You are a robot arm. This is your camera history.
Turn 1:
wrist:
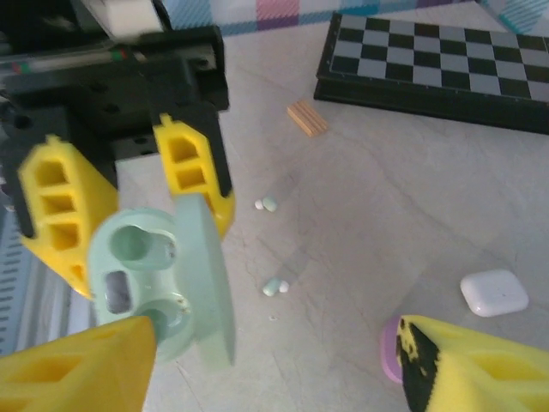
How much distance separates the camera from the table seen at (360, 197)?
17 inches

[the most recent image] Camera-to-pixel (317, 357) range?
13 inches

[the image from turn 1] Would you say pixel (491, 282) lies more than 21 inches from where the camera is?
no

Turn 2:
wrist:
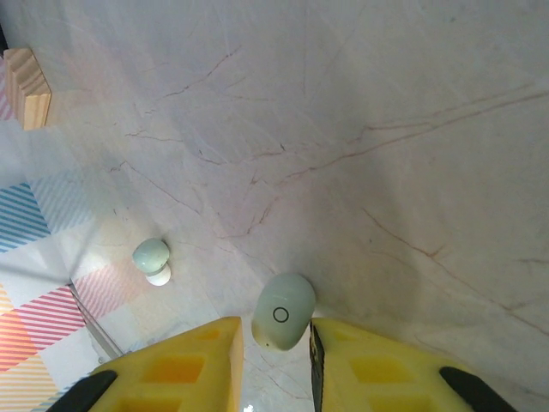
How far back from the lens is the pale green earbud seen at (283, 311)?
4 inches

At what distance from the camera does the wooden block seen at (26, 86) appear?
8 inches

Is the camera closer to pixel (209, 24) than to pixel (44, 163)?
yes

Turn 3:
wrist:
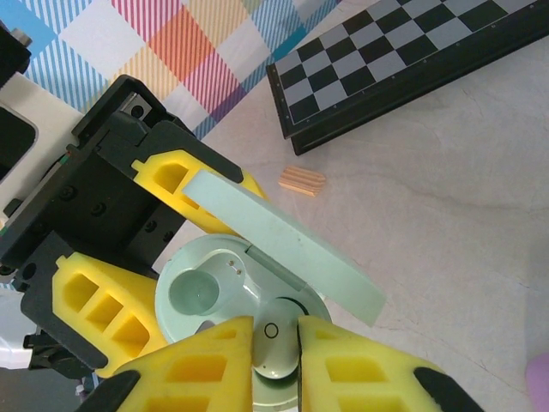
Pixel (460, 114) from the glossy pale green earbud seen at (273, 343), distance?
16 inches

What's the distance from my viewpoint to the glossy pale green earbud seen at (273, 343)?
4 inches

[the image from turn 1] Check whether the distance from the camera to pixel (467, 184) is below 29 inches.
yes

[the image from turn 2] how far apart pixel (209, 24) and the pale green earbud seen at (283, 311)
3 inches

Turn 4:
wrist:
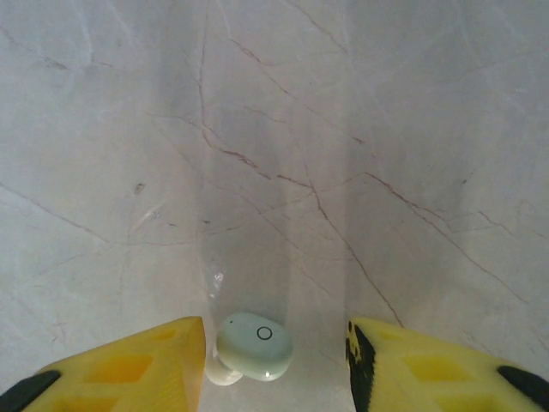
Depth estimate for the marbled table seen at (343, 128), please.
3 inches

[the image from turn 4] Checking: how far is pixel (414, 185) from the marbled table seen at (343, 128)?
1 inch

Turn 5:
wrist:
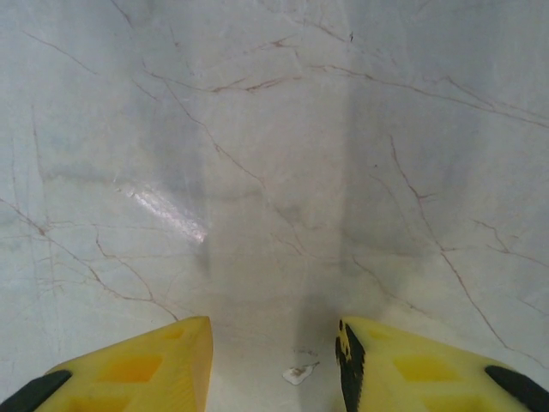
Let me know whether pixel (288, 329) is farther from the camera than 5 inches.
no

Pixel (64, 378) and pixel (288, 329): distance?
2 inches

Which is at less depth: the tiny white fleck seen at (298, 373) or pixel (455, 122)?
pixel (455, 122)

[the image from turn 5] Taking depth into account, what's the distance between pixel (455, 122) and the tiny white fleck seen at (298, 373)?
3 inches

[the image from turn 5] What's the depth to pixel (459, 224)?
3 inches

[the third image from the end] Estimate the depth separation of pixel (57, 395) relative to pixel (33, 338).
7 inches

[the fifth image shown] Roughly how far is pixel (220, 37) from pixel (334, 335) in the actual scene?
3 inches

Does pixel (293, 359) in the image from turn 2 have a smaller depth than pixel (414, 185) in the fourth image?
no

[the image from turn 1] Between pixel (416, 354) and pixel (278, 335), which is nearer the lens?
pixel (416, 354)

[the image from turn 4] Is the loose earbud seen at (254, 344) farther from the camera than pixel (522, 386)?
yes

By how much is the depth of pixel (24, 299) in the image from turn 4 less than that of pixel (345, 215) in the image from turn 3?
11 inches

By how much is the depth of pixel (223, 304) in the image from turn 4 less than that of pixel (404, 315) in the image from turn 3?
9 inches

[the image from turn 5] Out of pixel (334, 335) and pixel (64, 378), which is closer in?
pixel (64, 378)

